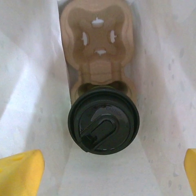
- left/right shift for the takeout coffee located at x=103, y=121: 1.1 centimeters left
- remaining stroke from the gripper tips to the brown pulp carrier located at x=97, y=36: 22.3 centimeters
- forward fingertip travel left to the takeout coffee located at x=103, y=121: 8.7 centimeters
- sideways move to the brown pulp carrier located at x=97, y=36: 2.6 centimeters left
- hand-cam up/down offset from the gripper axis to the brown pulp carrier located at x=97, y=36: 4.7 centimeters up
